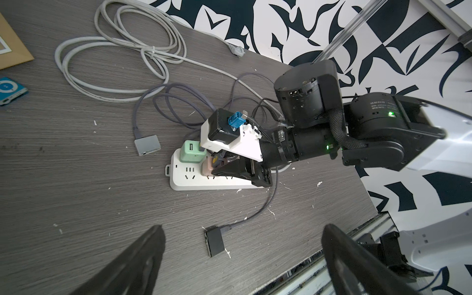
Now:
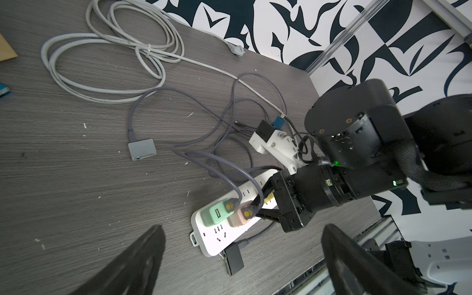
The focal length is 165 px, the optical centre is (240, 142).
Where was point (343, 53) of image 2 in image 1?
[342, 53]
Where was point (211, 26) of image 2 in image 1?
[212, 27]
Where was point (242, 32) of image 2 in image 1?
[242, 33]
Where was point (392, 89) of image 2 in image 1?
[389, 88]
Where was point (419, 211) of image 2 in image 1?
[415, 207]
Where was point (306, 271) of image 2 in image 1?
[303, 261]
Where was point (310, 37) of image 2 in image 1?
[309, 38]
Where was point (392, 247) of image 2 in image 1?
[384, 238]
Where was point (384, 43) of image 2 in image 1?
[382, 42]
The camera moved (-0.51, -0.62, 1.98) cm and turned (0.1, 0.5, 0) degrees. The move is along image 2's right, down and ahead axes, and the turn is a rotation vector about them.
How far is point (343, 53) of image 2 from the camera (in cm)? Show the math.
Same point in image 1: (342, 53)
Lens distortion: small, but non-square pixels can throw off triangulation
Depth ≈ 80.9 cm
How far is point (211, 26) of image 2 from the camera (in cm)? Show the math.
Same point in image 1: (212, 27)
Lens distortion: small, but non-square pixels can throw off triangulation
Depth ≈ 58.5 cm
